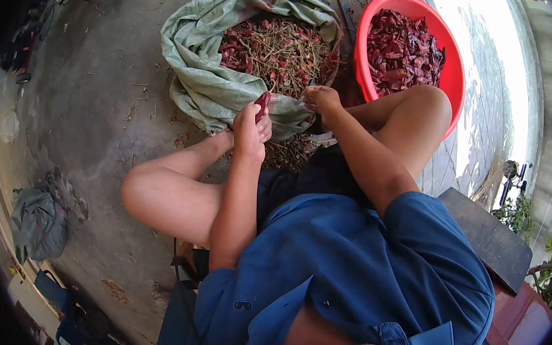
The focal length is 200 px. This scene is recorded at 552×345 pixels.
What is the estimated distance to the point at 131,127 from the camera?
703 mm

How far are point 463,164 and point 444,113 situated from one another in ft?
4.64

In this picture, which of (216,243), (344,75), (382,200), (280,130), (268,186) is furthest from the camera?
(344,75)

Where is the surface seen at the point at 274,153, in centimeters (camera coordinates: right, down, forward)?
(-0.4, -7.5, 78.6)

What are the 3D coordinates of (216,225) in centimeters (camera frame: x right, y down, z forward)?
(-11.9, 10.4, 37.8)

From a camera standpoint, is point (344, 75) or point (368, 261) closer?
point (368, 261)

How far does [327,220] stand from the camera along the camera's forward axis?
0.32 m

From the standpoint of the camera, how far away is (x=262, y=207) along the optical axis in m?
0.43

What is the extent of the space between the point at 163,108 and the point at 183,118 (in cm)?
10.7

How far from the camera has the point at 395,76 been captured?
59.3 centimetres

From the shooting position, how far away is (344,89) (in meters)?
0.74

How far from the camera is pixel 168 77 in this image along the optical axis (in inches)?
25.73

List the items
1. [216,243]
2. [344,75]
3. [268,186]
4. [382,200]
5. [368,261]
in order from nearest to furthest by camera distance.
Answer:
[368,261], [382,200], [216,243], [268,186], [344,75]

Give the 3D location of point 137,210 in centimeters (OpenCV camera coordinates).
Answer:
(-27.5, 7.7, 32.2)

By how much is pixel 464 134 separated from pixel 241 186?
167.7 centimetres

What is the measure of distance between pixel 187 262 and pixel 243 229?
1.260 ft

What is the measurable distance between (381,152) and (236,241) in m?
0.33

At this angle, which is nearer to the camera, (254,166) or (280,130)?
(254,166)

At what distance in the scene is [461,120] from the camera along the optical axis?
3.151ft

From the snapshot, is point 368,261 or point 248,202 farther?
point 248,202

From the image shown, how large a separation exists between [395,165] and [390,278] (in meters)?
0.22

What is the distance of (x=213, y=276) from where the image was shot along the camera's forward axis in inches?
13.27

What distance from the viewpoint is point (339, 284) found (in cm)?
19.8
